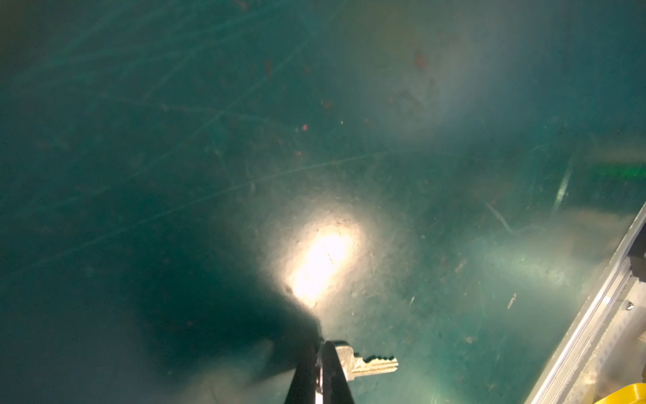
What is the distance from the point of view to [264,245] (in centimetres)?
7.9

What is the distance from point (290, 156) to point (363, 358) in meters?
0.096

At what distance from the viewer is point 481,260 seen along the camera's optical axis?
0.133 meters

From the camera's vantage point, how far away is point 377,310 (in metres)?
0.108

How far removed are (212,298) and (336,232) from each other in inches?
1.92

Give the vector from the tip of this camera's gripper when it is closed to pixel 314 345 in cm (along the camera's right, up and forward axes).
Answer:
(0.0, 0.2, 0.4)

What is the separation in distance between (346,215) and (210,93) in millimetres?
58

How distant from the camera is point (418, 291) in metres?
0.117

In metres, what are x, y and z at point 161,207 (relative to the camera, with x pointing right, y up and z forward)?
(-0.045, 0.004, 0.065)

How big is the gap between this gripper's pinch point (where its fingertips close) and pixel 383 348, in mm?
42

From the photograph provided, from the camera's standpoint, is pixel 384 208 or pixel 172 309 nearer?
pixel 172 309

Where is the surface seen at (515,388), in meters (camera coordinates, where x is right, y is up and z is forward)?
(0.174, -0.135, 0.197)

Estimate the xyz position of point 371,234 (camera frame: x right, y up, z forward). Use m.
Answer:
(0.023, -0.005, 0.097)

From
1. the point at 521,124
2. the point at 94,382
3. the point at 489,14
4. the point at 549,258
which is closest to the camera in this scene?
the point at 94,382

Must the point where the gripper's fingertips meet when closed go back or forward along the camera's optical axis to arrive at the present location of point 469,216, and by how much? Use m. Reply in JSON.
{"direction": "forward", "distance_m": 0.026}

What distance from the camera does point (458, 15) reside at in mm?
90

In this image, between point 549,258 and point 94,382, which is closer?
point 94,382

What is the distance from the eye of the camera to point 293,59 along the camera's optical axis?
0.070m

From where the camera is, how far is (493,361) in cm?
16.8

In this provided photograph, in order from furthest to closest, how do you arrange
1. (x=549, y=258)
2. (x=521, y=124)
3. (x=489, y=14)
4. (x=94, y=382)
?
1. (x=549, y=258)
2. (x=521, y=124)
3. (x=489, y=14)
4. (x=94, y=382)

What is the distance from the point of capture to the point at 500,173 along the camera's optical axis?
4.81 inches

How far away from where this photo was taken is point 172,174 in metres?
0.064

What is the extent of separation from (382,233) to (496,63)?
90mm

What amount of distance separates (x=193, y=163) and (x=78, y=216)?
0.098 ft

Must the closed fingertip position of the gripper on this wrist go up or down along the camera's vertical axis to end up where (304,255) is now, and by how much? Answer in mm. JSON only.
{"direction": "up", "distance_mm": 39}

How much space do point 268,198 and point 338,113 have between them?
0.037m

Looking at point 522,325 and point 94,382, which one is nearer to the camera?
point 94,382
